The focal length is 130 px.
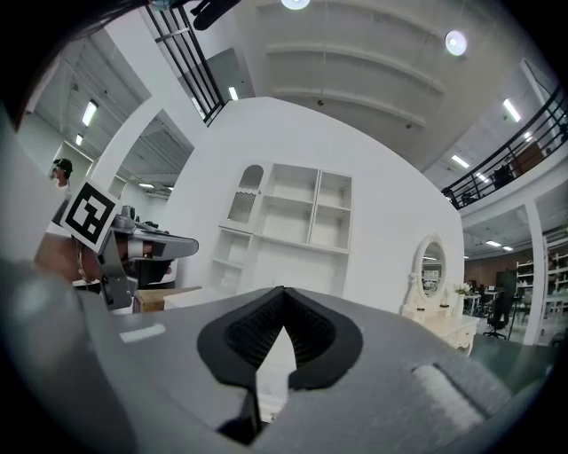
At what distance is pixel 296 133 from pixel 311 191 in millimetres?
829

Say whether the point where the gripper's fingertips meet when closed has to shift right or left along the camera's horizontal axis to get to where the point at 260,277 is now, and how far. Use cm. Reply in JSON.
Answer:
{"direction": "left", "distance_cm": 19.0}

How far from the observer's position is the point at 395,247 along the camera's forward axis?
39.61 inches

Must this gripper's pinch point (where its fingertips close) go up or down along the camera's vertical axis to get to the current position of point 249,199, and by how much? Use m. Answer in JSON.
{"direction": "up", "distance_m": 0.238}

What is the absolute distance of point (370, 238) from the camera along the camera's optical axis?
1.054 m

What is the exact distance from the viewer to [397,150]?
11.413ft

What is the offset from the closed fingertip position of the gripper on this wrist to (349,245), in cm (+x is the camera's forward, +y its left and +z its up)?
(73.8, -44.6, -9.4)

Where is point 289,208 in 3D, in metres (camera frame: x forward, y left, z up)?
(1.161, -0.049, 0.128)

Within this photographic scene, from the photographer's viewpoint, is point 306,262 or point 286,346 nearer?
point 286,346

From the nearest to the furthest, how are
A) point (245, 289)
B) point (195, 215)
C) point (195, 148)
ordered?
point (245, 289) < point (195, 215) < point (195, 148)

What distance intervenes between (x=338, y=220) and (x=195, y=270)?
1.419 metres

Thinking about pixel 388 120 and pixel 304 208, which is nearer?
pixel 304 208

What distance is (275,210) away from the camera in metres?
1.208

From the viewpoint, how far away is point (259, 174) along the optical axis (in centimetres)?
104.2

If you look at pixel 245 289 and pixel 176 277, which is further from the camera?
pixel 176 277

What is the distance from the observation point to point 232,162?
4.612 ft

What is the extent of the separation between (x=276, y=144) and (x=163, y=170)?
3492 millimetres

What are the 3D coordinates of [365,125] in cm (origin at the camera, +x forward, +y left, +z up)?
(333.5, -259.9, 314.8)

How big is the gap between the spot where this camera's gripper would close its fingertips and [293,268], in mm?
1010

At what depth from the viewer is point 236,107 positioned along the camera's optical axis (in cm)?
178.1

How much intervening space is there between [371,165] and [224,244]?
1.659 metres

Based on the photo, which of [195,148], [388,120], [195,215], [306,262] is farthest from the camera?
[388,120]

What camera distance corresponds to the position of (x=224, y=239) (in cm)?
101.4

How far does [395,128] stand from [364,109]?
3.886 feet

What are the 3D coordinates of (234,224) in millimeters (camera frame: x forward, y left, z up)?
(942, 360, -10)

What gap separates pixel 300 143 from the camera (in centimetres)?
138.5

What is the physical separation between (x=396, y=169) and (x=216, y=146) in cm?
223.7
